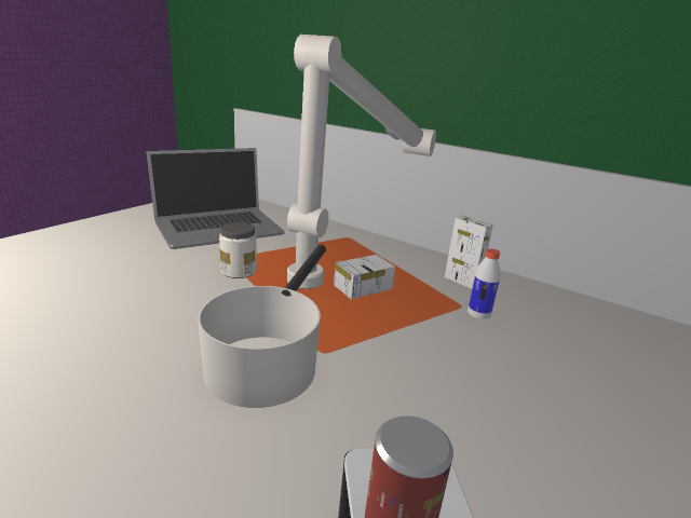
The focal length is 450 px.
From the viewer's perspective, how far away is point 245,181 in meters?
1.517

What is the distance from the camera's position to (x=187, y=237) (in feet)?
4.231

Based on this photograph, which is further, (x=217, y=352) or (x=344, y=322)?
(x=344, y=322)

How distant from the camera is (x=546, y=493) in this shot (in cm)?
61.1

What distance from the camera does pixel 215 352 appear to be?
689mm

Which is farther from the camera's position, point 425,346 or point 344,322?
point 344,322

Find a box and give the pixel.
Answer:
[364,276]

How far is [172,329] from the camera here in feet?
2.931

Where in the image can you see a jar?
(238, 249)

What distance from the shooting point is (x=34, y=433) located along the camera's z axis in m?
0.638

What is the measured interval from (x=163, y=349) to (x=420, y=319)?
1.735 ft

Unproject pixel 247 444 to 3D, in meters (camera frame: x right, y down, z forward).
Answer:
(-0.141, 0.266, 0.649)

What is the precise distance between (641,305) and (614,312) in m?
0.173

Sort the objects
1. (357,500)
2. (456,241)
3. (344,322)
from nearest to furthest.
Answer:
(357,500) < (344,322) < (456,241)

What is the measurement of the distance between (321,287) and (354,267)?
99 millimetres

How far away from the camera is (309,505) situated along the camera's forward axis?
0.568 meters

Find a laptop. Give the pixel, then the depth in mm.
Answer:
[205,194], 1460 mm

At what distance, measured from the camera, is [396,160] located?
4.819 feet

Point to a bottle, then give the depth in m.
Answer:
(485, 286), 0.991 m

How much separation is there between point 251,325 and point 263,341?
0.132 feet

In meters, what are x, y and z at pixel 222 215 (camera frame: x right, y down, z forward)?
(-0.402, -0.144, 1.482)
